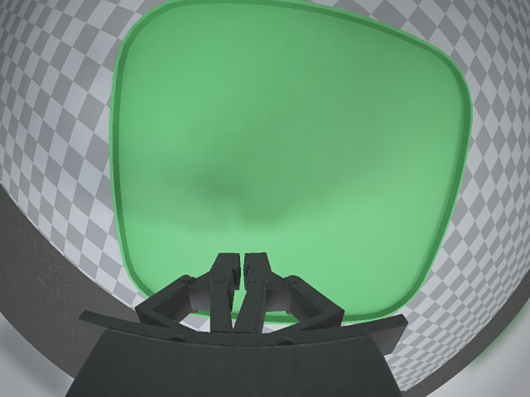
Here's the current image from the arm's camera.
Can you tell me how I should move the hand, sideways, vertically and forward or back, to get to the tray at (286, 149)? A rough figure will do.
right: 26 mm, up: 60 mm, forward: 29 mm
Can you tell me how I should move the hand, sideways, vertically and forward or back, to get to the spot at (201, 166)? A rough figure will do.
left: 26 mm, up: 50 mm, forward: 30 mm
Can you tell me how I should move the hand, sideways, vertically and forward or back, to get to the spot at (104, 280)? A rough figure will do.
left: 143 mm, down: 56 mm, forward: 37 mm
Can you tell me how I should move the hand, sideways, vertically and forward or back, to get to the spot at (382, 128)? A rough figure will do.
right: 89 mm, up: 76 mm, forward: 28 mm
